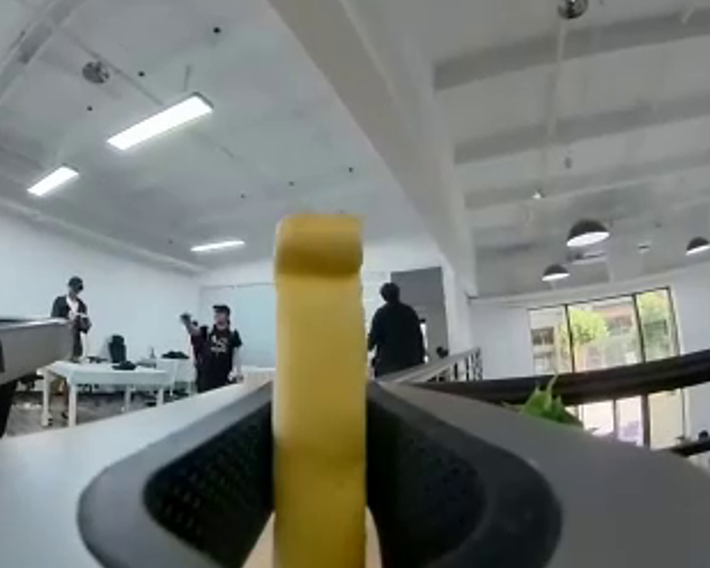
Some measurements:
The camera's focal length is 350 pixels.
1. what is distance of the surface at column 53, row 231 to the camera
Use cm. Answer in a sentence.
Along the camera's viewing axis, the surface at column 53, row 231 is 469.2 centimeters out.
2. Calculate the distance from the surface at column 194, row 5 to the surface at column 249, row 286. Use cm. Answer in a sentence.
The vector from the surface at column 194, row 5 to the surface at column 249, row 286 has a length of 493.9 centimeters.
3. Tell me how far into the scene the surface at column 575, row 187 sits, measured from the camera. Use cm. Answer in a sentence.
In camera coordinates, the surface at column 575, row 187 has a depth of 510.0 centimeters.
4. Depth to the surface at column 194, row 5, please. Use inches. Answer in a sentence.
Measured from the camera, the surface at column 194, row 5 is 81.1 inches away.
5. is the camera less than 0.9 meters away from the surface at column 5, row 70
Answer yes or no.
no
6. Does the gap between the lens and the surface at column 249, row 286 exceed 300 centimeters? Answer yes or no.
yes
